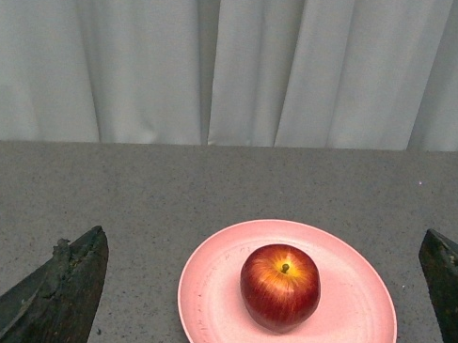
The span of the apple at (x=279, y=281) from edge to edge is 80 mm.
